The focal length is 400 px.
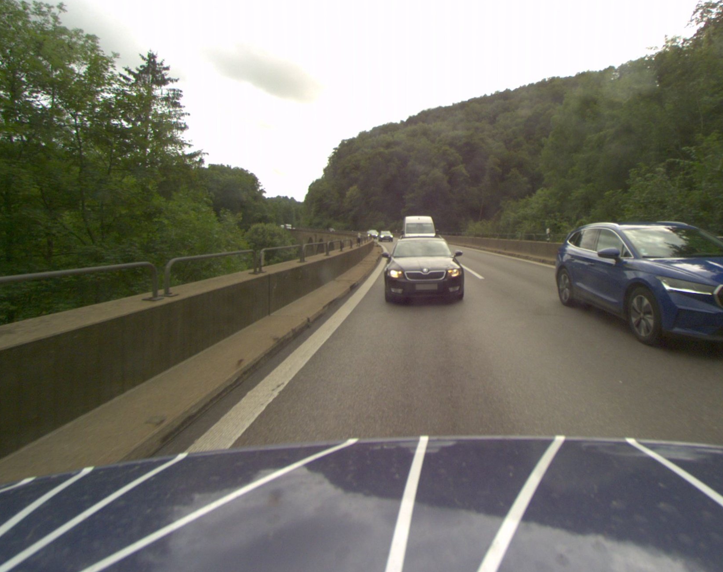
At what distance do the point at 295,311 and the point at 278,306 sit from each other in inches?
32.0

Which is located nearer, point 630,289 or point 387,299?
point 630,289

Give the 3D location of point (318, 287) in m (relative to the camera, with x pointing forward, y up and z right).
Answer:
(10.32, 0.01, -0.96)

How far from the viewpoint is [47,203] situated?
1439 centimetres

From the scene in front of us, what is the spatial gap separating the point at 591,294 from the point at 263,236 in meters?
80.5

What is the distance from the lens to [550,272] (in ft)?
26.2

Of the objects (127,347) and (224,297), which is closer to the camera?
(127,347)

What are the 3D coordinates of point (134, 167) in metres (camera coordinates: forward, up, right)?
(15.26, 4.27, -7.84)

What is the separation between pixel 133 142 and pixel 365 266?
9.18m

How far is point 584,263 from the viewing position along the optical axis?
667cm

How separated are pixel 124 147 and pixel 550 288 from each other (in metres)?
12.7

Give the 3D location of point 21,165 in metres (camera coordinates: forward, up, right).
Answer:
(12.05, 3.31, -8.90)

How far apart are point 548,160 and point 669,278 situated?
1395 inches

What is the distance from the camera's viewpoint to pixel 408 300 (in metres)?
8.31

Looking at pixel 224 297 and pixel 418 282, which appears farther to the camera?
pixel 418 282

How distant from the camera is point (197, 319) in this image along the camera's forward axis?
16.6 ft

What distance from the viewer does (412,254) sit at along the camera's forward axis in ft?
36.8

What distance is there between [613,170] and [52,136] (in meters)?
29.0

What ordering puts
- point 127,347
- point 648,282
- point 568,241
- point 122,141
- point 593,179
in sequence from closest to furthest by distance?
point 127,347 < point 648,282 < point 568,241 < point 122,141 < point 593,179

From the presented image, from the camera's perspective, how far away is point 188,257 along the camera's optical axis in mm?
17491

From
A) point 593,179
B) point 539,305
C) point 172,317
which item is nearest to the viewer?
point 172,317

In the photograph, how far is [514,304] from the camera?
8599mm

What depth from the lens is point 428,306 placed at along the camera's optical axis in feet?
29.8
